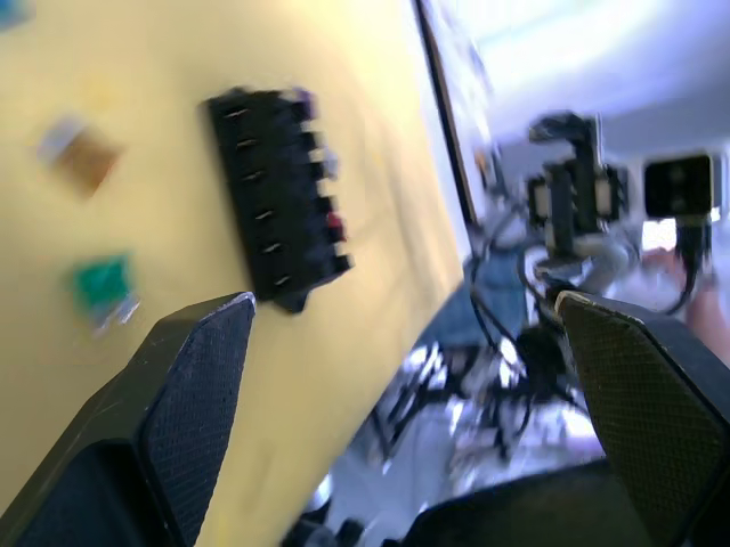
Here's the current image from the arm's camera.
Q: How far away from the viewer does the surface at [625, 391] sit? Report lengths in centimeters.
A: 7.5 centimeters
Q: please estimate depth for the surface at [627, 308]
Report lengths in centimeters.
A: 8.2 centimeters
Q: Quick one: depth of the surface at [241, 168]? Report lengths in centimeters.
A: 19.9 centimeters
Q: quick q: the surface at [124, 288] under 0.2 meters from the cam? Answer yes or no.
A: Yes
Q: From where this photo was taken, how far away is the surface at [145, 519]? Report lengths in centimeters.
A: 6.0 centimeters
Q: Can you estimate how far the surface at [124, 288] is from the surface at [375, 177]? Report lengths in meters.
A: 0.263 meters
